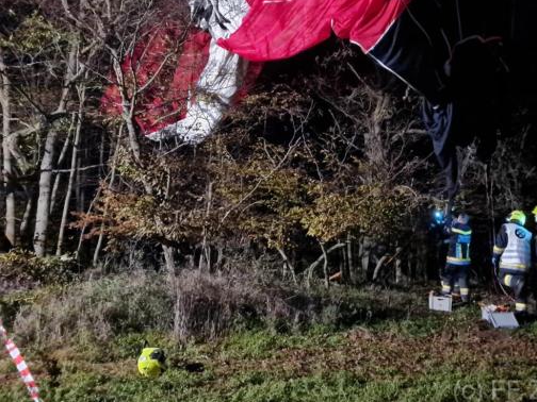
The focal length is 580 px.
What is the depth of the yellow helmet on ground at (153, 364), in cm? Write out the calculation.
Opposite edges: (150, 347), (150, 377)
Real size ≈ 29.9 cm
Size in pixels = 377 − 347 = 30 px
Depth = focal length × real size / size in pixels = 580 × 29.9 / 30 = 578.1 cm
